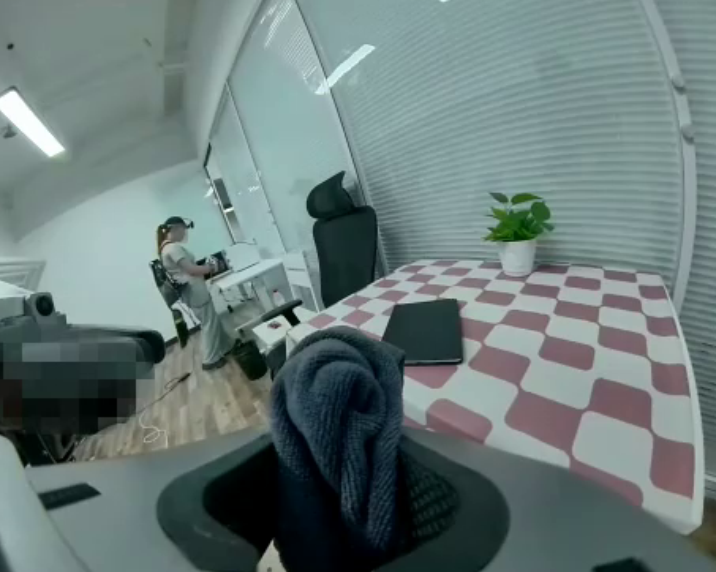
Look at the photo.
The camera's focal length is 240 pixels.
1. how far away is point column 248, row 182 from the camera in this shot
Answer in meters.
1.997 m
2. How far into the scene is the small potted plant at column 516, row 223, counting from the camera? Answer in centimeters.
55.1 cm
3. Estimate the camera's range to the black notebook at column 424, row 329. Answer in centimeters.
45.8 cm
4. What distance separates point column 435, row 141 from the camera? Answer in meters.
0.740 m
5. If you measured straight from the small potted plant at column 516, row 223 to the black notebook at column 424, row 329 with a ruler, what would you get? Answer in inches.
14.8 in
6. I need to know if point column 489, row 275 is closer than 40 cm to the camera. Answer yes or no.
no
